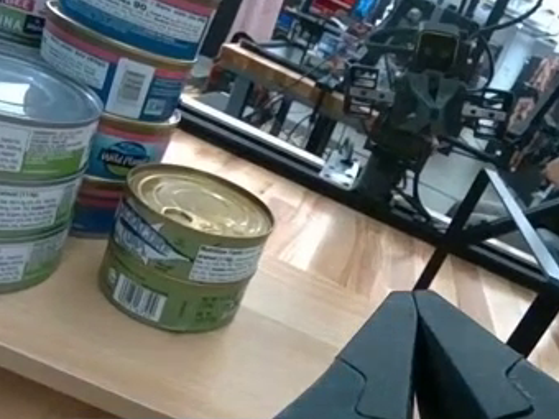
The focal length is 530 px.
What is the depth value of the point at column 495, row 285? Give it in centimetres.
64.2 cm
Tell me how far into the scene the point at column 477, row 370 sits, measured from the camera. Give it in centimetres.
6.7 cm
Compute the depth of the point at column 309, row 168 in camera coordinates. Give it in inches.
30.4 in
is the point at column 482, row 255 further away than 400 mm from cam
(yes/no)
yes
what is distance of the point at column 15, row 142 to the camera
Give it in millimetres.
255 mm
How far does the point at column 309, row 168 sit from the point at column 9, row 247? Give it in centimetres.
53.0 cm
